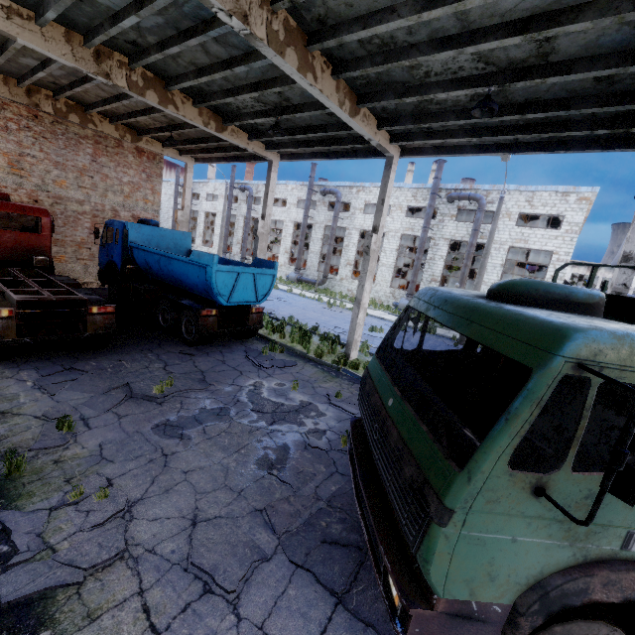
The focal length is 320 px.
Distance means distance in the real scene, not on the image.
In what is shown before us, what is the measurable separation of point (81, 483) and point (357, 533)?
13.4 feet

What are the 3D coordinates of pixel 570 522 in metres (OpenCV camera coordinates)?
(1.89, 1.54, 2.38)

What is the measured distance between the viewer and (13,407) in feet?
20.0

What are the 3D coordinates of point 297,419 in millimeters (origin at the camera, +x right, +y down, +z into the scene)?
(-480, 2399, 7488)

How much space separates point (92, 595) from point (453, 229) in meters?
29.4

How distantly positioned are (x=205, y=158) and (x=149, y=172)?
3.18 m

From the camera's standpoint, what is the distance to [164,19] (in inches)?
290

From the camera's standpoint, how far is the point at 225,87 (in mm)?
9969

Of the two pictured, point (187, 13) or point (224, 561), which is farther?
point (187, 13)

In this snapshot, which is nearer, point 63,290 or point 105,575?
point 105,575

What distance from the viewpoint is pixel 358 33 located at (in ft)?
20.4

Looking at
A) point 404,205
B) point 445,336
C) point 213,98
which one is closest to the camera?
point 213,98

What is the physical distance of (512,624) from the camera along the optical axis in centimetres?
253

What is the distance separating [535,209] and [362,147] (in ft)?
60.9

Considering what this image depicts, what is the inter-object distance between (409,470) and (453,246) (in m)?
45.6

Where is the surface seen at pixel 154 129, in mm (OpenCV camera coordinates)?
(-7751, -8929, 15078)

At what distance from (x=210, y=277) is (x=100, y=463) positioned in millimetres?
5926

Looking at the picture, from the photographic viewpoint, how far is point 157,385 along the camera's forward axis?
7.32 metres

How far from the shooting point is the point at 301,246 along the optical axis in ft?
116

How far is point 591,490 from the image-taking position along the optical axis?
2.33 metres

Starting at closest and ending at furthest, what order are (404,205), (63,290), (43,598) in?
1. (43,598)
2. (63,290)
3. (404,205)

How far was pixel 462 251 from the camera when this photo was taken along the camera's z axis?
42750 millimetres

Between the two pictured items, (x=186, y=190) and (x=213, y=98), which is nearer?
(x=213, y=98)
